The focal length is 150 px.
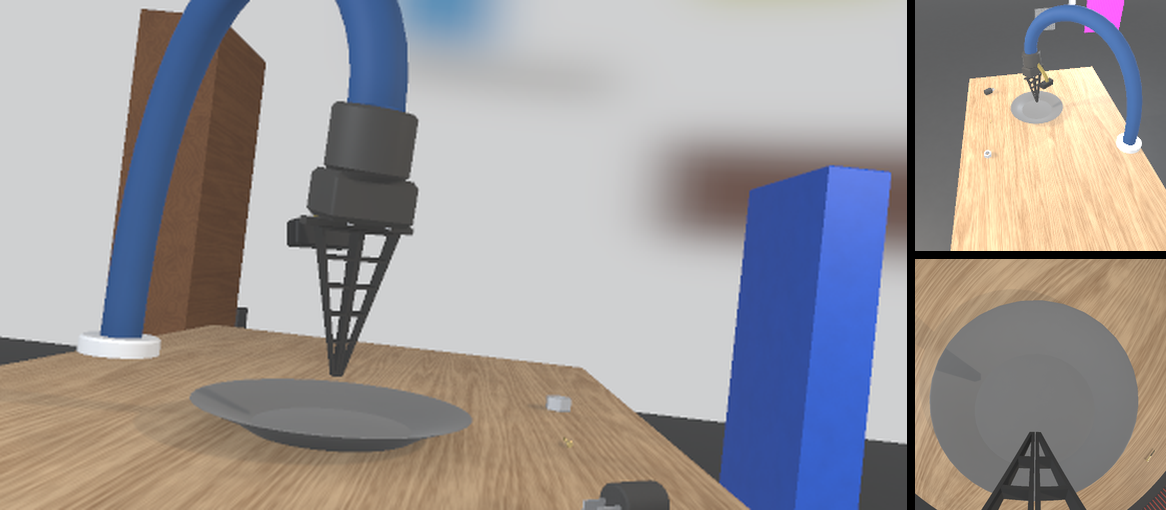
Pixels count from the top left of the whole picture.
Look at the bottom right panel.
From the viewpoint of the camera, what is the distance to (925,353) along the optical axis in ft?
0.437

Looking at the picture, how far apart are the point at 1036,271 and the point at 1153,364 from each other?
186 mm

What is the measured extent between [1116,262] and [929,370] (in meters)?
0.283

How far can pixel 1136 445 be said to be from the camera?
0.168 metres

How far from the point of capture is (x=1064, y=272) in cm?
13.2

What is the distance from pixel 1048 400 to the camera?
14.5 cm

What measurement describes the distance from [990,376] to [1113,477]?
0.224 metres

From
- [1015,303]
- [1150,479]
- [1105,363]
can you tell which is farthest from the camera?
[1150,479]

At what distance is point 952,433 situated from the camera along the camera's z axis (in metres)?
0.133

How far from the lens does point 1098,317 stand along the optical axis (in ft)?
0.463

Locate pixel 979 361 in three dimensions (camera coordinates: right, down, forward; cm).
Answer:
(-5.9, -2.2, 13.1)

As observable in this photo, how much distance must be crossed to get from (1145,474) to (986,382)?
29.9 cm

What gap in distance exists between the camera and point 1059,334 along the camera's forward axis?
0.130 metres

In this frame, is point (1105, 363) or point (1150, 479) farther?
point (1150, 479)

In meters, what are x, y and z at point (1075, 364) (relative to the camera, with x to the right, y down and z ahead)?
(0.035, -0.020, 0.141)

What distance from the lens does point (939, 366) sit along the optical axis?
117 mm

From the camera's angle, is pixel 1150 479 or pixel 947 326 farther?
pixel 1150 479
